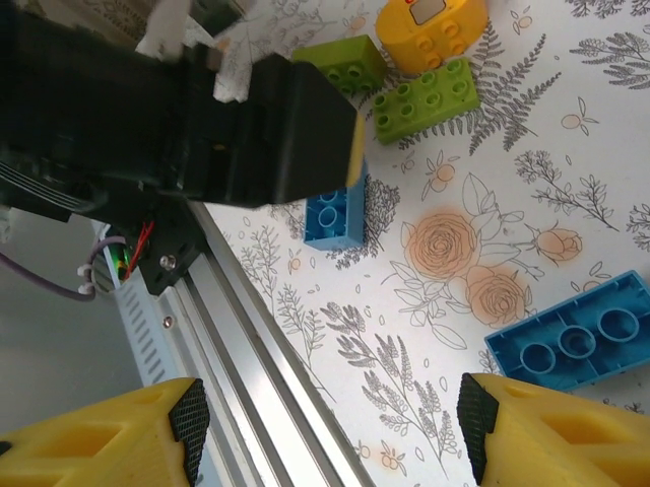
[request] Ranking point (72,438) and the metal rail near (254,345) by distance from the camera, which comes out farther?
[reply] The metal rail near (254,345).
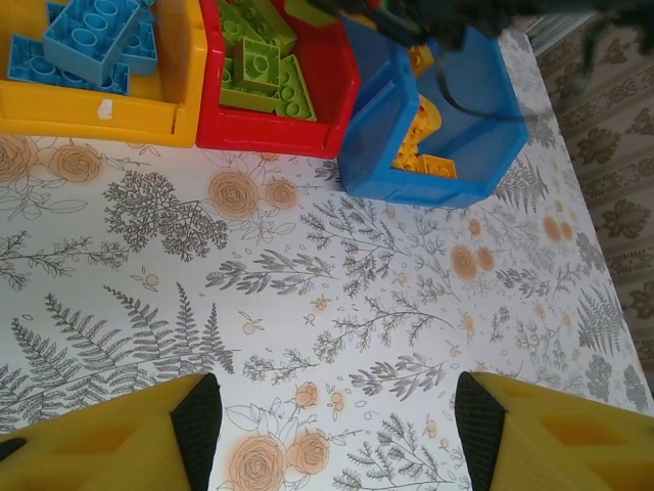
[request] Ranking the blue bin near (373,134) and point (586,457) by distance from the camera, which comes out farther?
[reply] The blue bin near (373,134).
